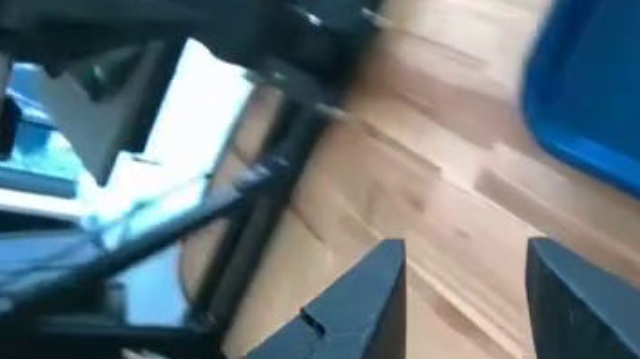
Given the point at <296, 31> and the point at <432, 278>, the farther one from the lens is the point at <296, 31>.
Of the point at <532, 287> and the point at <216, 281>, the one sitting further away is the point at <216, 281>.
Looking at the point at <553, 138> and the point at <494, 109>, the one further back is the point at <494, 109>.
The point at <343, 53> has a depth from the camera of 62.7 cm.
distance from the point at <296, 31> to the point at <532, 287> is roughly 52.7 cm
